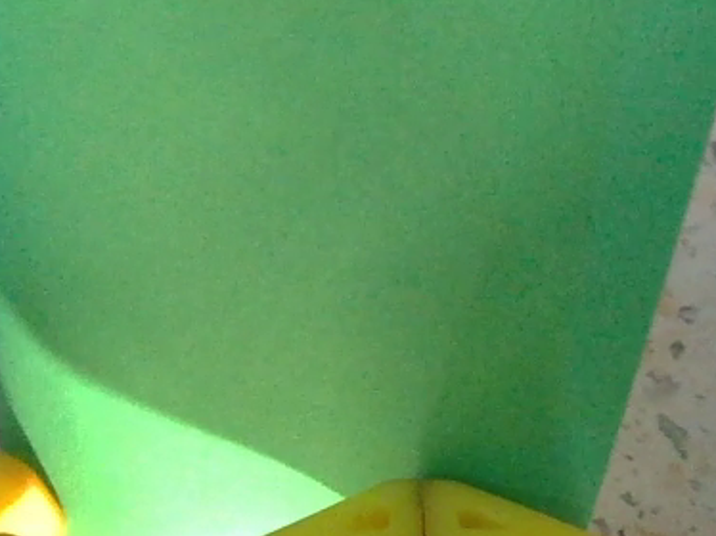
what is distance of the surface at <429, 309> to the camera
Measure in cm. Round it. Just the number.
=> 9
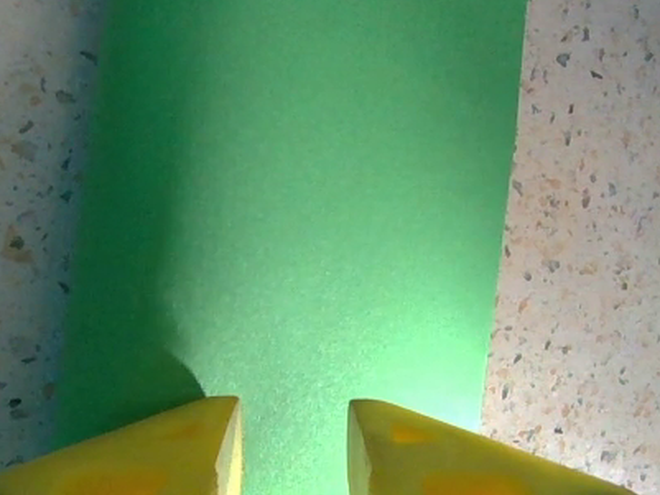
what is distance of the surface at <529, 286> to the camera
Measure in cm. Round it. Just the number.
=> 15
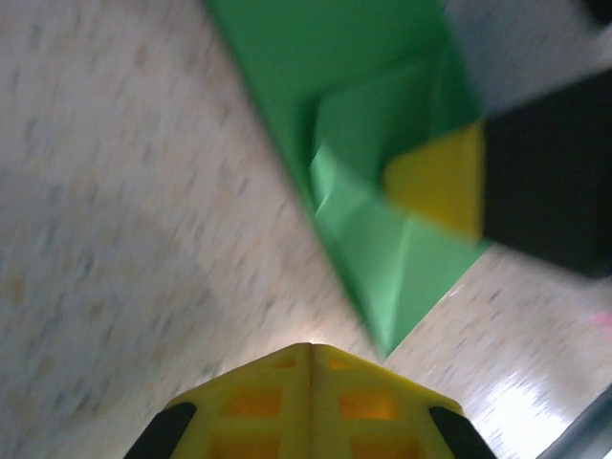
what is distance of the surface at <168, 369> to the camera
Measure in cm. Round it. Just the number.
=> 10
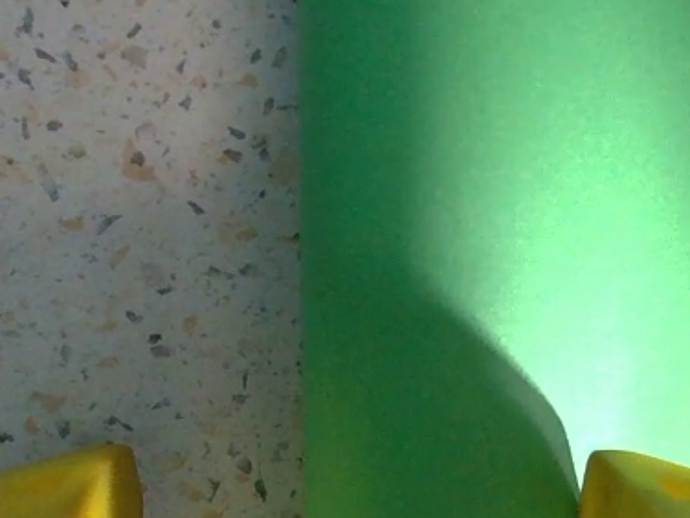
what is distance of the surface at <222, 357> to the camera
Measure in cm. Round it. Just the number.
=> 10
